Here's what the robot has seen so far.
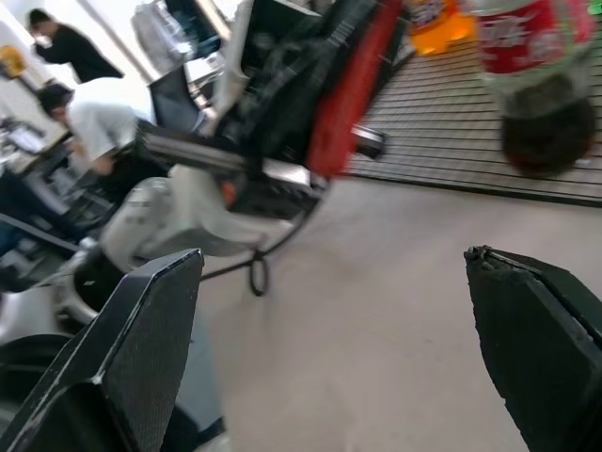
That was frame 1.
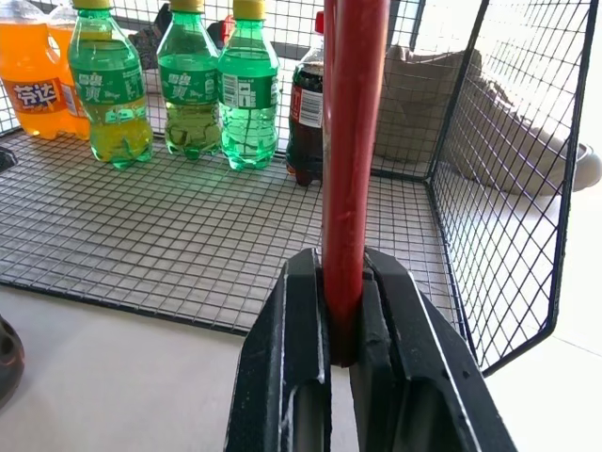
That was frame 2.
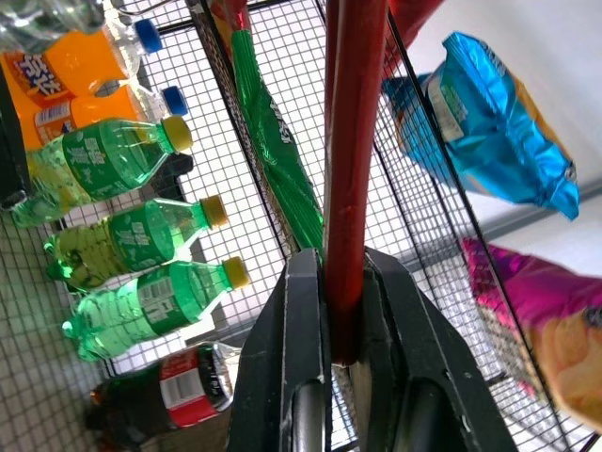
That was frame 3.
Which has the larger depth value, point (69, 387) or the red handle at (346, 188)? point (69, 387)
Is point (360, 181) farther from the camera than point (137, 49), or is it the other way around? point (137, 49)
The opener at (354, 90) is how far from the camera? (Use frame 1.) about 4.3 inches
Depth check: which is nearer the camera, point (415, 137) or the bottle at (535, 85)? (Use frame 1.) the bottle at (535, 85)
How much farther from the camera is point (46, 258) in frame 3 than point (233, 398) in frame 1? 2.6 inches
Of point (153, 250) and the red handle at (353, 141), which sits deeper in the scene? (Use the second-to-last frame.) point (153, 250)
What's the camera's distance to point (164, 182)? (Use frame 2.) about 13.9 inches
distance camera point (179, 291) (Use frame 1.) about 3.3 inches
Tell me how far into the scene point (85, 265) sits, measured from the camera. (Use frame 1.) about 10.8 inches
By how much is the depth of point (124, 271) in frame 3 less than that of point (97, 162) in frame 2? 2.1 inches
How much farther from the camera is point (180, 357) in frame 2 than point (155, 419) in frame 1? 5.4 inches
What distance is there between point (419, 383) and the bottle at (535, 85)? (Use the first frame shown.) about 6.6 inches
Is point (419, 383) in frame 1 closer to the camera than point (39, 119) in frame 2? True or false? true
